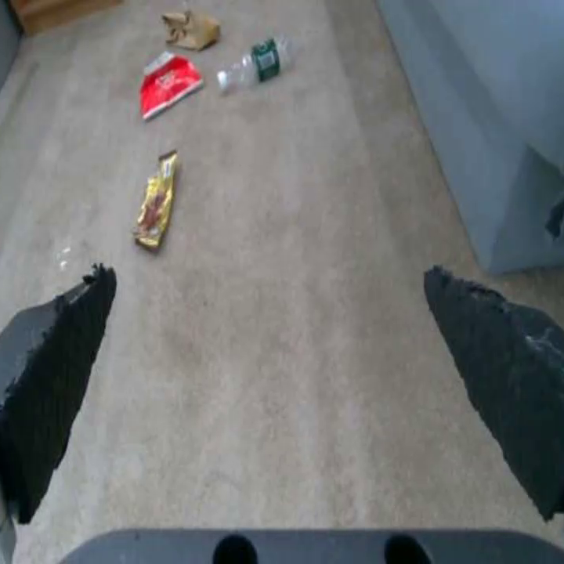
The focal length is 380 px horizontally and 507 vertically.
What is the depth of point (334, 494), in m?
0.45
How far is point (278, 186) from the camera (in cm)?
72.4
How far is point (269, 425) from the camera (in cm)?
50.6
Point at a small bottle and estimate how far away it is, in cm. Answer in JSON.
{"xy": [254, 64], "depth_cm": 89.3}
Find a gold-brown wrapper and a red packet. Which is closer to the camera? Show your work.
Gold-brown wrapper: at (156, 201), depth ≈ 77.2 cm
Red packet: at (170, 82), depth ≈ 95.4 cm
Compare the depths: 77.2 < 95.4
Closer to the camera: gold-brown wrapper
